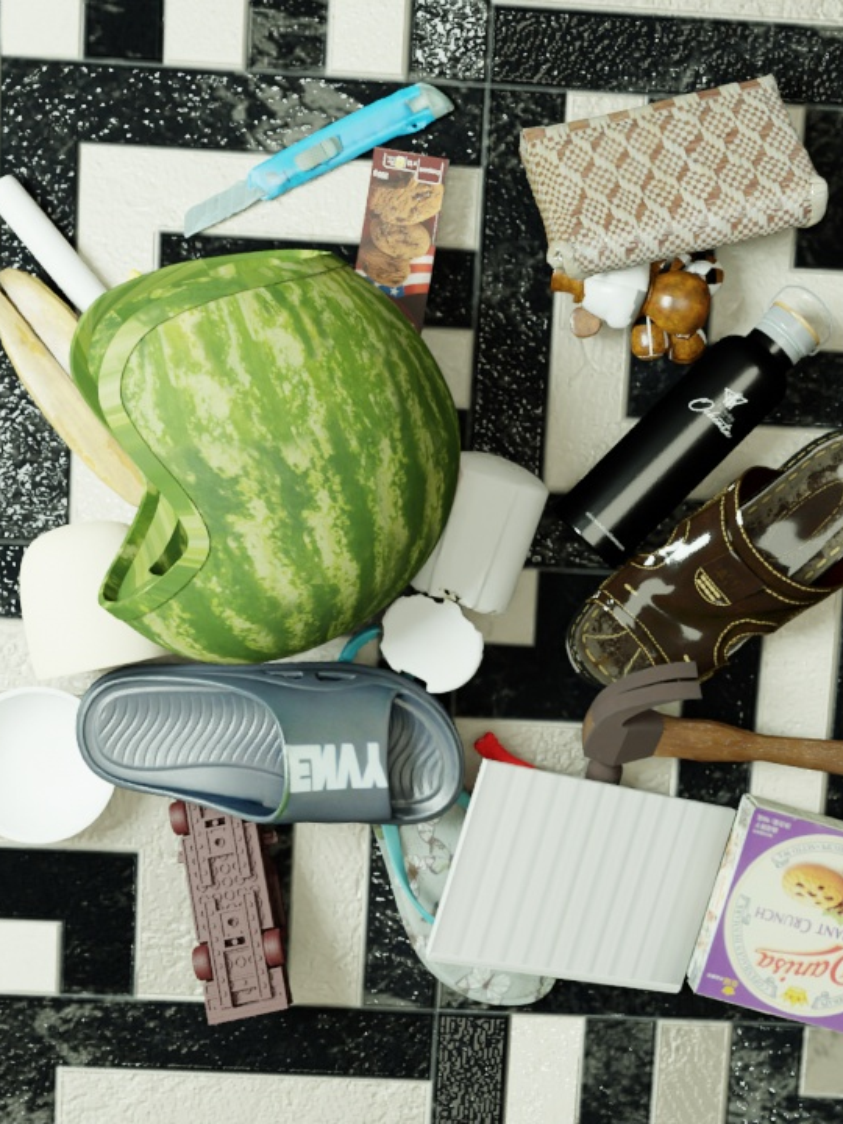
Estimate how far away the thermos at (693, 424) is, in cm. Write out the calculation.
Edge pixels: (818, 298), (581, 540)
Physical span across the view ≈ 23.4 cm
Span in the image = √((818 - 581)² + (540 - 298)²) = 339 px
Focal length ≈ 1430 px
Depth = focal length · physical span / span in the image = 1430 · 23.4 / 339 = 98.7 cm
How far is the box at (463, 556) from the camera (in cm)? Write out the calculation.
Edge pixels: (516, 464), (414, 677)
Physical span across the view ≈ 16.3 cm
Span in the image = √((516 - 414)² + (677 - 464)²) = 236 px
Depth = focal length · physical span / span in the image = 1430 · 16.3 / 236 = 98.8 cm
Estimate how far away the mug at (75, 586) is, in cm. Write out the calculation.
Edge pixels: (65, 525), (100, 671)
Physical span across the view ≈ 10.2 cm
Span in the image = √((100 - 65)² + (671 - 525)²) = 150 px
Depth = focal length · physical span / span in the image = 1430 · 10.2 / 150 = 97.2 cm
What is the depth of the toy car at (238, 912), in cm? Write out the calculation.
Edge pixels: (211, 808), (242, 1019)
Physical span across the view ≈ 15.1 cm
Span in the image = √((242 - 211)² + (1019 - 808)²) = 213 px
Depth = focal length · physical span / span in the image = 1430 · 15.1 / 213 = 101.4 cm
